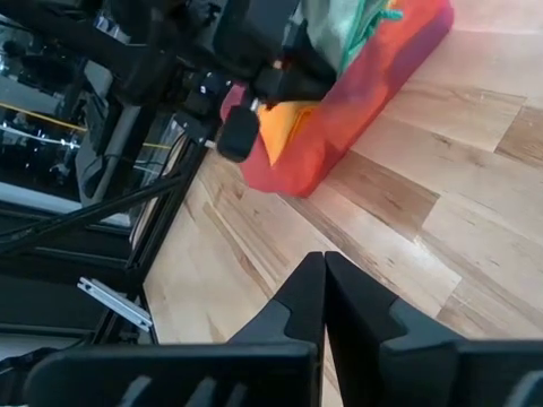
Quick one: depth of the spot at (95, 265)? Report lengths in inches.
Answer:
Close to 26.7 in.
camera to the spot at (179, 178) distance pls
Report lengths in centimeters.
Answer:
Depth: 66.8 cm.
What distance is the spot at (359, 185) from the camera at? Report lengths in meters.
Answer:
The depth is 0.351 m.
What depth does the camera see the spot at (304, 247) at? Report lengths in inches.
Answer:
Depth: 15.2 in.
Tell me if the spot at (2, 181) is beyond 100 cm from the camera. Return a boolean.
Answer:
true
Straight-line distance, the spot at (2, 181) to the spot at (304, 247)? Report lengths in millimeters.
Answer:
Roughly 3613 mm in a straight line.
